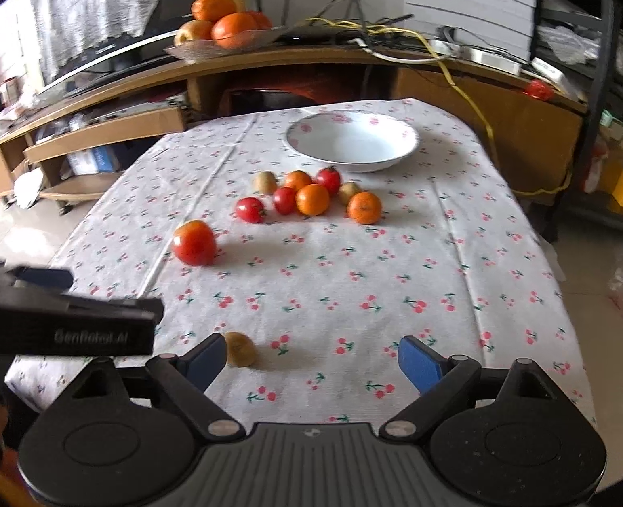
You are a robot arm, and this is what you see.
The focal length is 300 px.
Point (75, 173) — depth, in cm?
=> ~77.6 cm.
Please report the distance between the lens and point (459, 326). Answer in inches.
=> ~8.2 in.
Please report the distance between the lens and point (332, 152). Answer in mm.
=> ~402 mm.
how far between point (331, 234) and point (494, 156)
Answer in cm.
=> ~45.2 cm.
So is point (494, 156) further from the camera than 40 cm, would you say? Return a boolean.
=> True
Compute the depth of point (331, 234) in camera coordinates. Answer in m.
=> ~0.289 m.
